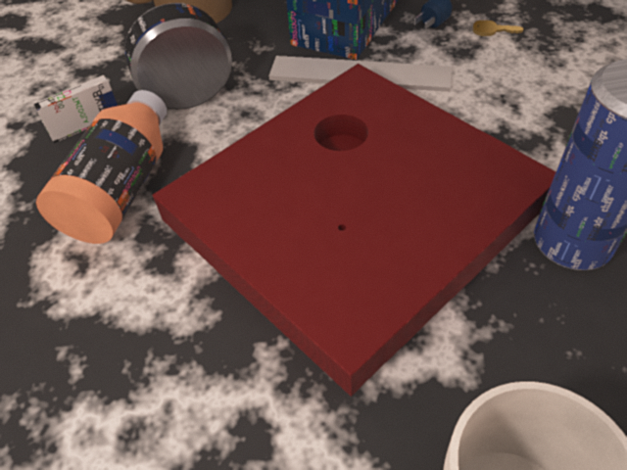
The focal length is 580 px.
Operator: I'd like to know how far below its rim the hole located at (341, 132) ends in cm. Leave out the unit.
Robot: 2.2
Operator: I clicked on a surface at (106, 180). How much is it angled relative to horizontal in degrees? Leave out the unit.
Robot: 46
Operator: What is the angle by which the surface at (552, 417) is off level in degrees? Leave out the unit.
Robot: 88
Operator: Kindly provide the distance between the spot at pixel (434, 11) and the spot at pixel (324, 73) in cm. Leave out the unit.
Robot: 13.0
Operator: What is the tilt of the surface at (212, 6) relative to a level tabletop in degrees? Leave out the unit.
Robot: 89
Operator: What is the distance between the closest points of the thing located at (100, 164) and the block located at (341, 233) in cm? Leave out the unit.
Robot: 1.7
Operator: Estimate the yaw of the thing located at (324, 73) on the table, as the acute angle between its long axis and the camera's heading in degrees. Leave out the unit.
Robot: 76
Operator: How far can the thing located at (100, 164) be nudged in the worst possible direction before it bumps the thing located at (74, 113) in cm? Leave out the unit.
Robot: 3.0
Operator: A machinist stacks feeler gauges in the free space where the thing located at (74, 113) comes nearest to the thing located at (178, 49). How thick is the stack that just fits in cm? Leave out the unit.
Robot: 2.0
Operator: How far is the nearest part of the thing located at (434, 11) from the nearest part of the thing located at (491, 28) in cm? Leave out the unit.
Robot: 2.4
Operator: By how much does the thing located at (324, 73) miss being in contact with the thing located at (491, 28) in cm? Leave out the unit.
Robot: 6.4
